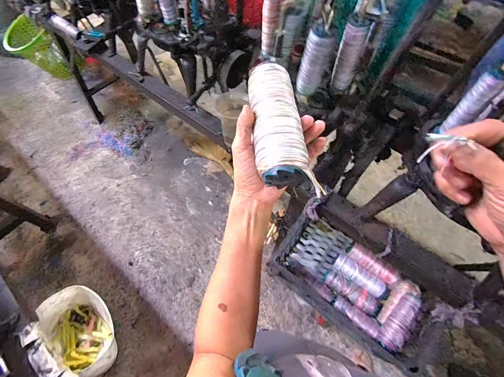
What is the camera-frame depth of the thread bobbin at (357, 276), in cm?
83.3
